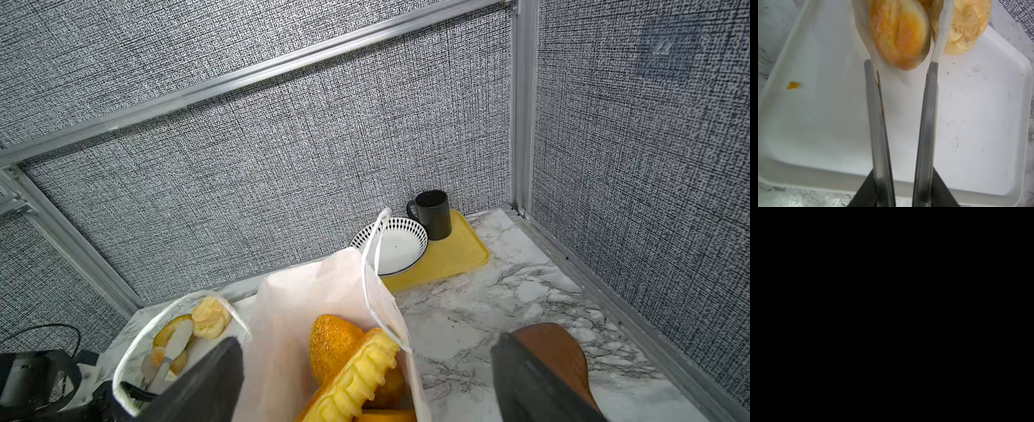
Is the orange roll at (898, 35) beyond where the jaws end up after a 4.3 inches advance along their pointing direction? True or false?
False.
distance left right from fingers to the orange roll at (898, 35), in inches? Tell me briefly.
Around 0.1 inches to the left.
